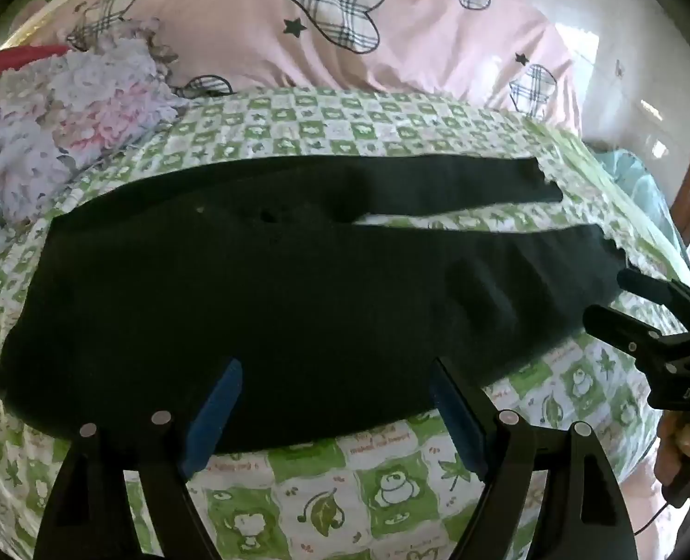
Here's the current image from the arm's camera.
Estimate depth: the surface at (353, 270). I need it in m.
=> 0.198 metres
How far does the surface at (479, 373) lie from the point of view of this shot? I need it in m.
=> 0.163 metres
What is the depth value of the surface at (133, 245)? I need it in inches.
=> 7.3 inches
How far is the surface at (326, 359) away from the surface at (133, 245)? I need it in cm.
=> 18.0 centimetres
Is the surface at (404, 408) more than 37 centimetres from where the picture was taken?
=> Nope
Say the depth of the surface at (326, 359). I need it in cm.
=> 15.9 centimetres
